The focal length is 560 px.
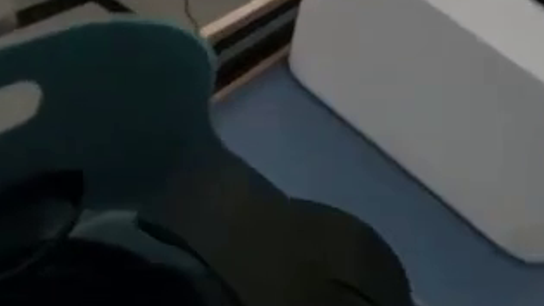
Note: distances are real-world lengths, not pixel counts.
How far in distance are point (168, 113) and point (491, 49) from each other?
0.436 ft

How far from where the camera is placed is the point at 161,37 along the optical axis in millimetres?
184

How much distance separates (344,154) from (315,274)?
19.9cm

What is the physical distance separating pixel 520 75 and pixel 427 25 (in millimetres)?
45

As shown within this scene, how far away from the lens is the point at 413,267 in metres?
0.25

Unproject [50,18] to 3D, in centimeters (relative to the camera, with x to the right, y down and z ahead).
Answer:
(-65.2, -39.5, 166.6)

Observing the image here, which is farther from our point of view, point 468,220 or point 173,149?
point 468,220

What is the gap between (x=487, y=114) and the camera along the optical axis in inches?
9.68

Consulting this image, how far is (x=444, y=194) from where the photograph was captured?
0.914 feet

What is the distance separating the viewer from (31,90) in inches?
6.80

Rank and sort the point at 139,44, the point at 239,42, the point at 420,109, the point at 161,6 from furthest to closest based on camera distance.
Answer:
the point at 161,6
the point at 239,42
the point at 420,109
the point at 139,44

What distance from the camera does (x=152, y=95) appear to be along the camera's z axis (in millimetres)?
193

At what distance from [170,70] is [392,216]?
5.24 inches

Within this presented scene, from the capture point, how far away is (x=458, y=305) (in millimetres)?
240

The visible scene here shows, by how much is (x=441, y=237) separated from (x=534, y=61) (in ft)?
0.47

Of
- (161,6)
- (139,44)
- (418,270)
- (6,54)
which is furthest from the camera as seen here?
(161,6)

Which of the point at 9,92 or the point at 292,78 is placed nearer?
the point at 9,92

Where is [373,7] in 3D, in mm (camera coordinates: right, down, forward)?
(46, -66, 264)

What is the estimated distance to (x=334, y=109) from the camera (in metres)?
0.31

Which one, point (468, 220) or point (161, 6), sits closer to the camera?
point (468, 220)

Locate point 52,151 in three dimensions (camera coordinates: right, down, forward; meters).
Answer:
(-0.072, 0.000, 0.182)

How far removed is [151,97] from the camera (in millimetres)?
194

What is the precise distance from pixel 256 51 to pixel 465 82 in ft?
0.38
